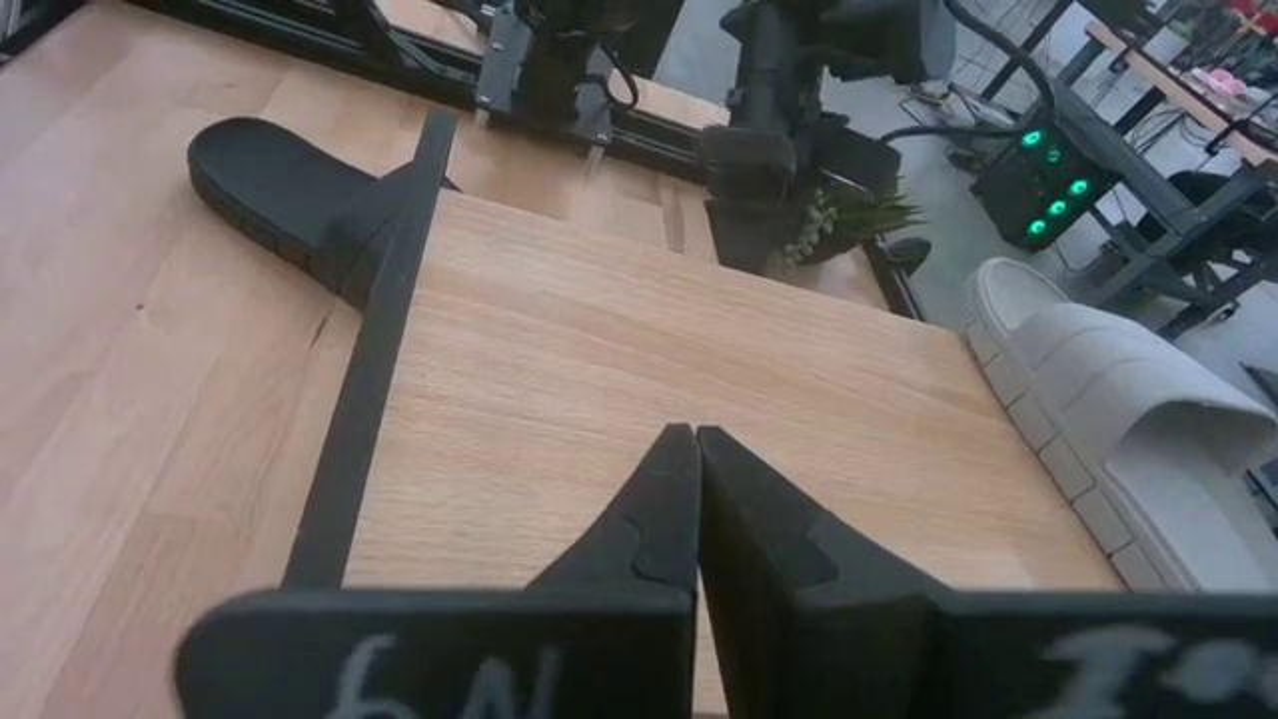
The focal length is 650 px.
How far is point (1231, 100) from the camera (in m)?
2.902
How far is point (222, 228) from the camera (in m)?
0.393
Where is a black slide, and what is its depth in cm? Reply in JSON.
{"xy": [312, 208], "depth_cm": 39.0}
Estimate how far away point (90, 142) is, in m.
0.395
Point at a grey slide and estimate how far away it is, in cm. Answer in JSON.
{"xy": [1147, 436], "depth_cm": 27.8}
